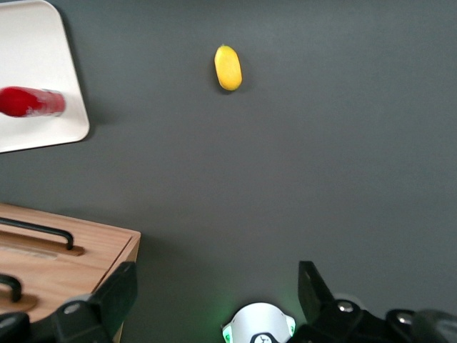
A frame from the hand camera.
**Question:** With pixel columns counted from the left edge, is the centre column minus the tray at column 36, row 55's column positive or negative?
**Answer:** positive

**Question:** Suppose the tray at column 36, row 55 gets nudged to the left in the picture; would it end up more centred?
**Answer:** no

